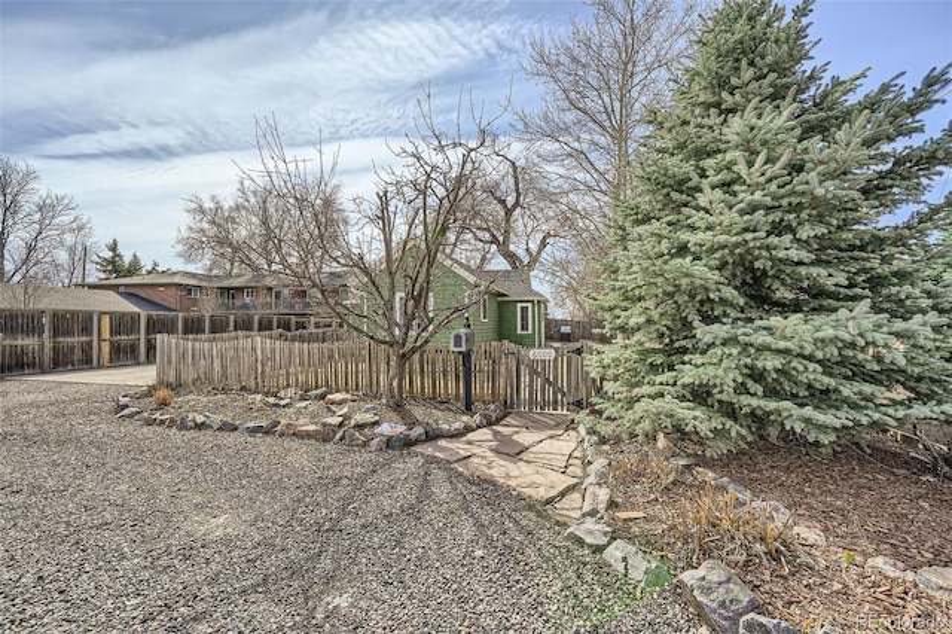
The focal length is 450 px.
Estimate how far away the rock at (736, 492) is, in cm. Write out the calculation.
Opposite edges: (714, 479), (756, 501)
Real size ≈ 37.9 cm
Size in pixels = √((756 - 714)² + (501 - 479)²) = 47 px
Depth = focal length · real size / size in pixels = 450 · 37.9 / 47 = 362.9 cm
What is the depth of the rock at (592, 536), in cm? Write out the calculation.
Opposite edges: (570, 525), (608, 545)
Real size ≈ 28.3 cm
Size in pixels = √((608 - 570)² + (545 - 525)²) = 43 px
Depth = focal length · real size / size in pixels = 450 · 28.3 / 43 = 296.2 cm
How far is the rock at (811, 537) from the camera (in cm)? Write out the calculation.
Opposite edges: (791, 531), (826, 540)
Real size ≈ 22.2 cm
Size in pixels = √((826 - 791)² + (540 - 531)²) = 36 px
Depth = focal length · real size / size in pixels = 450 · 22.2 / 36 = 277.5 cm
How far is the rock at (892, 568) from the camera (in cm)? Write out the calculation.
Opposite edges: (866, 560), (914, 577)
Real size ≈ 28.5 cm
Size in pixels = √((914 - 866)² + (577 - 560)²) = 51 px
Depth = focal length · real size / size in pixels = 450 · 28.5 / 51 = 251.5 cm
